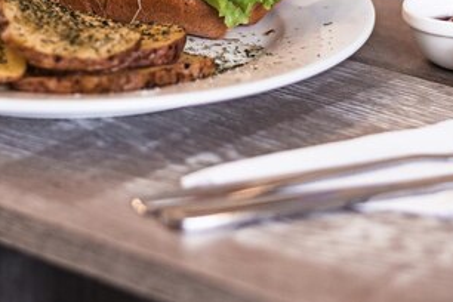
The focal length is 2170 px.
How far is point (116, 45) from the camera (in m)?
0.901
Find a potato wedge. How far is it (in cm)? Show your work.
Position in the image: (119, 77)
Edges: (12, 86), (215, 68)
Apparent size = √((215 − 12)² + (86 − 68)²) = 204 px
True size ≈ 8.4 cm
Distance = focal length × true size / apparent size = 2170 × 8.4 / 204 = 89.4 cm
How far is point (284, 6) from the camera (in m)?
1.046
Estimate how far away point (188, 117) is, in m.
0.902
